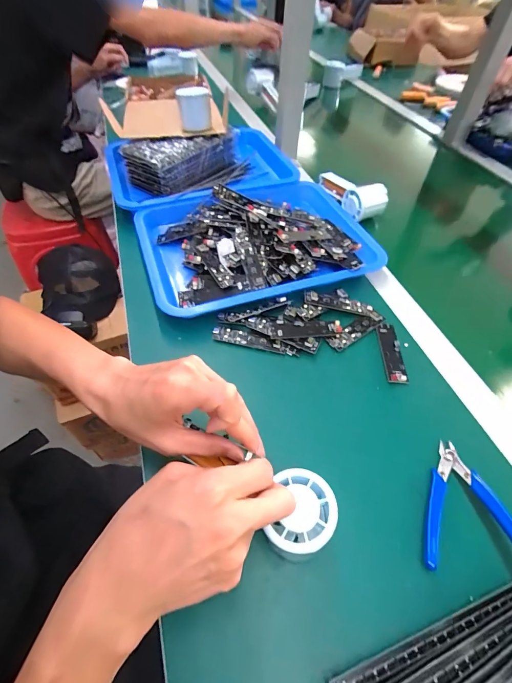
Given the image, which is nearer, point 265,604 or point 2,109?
point 265,604

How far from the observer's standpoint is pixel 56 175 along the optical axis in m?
1.02

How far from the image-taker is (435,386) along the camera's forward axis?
1.253 ft

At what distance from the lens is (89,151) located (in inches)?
43.63

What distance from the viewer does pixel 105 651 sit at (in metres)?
0.19

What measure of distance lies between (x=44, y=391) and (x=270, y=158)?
1.06m

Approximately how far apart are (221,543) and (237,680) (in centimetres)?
12.5

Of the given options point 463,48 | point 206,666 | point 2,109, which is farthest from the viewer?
point 463,48

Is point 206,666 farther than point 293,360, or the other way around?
point 293,360

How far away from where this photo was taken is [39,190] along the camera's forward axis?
1000mm

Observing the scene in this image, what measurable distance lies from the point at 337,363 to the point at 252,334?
0.11m

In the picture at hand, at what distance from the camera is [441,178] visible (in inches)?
39.86

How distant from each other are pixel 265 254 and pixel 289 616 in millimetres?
394

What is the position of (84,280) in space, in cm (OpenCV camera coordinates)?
(-41.2, -14.7, 80.9)

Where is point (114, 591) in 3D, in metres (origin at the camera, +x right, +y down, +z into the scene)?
(-0.079, 0.140, 0.189)

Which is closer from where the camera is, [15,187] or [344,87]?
[15,187]

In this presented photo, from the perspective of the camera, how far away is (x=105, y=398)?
26.9cm

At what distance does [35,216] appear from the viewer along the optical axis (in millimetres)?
1098

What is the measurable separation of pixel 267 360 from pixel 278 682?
280 mm

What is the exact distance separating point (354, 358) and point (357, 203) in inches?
12.51

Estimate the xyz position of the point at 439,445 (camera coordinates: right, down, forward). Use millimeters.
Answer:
(188, 107, 346)

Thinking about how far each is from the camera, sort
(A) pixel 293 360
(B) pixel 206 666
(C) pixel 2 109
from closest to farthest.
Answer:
(B) pixel 206 666 → (A) pixel 293 360 → (C) pixel 2 109

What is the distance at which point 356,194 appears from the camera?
57.8 cm
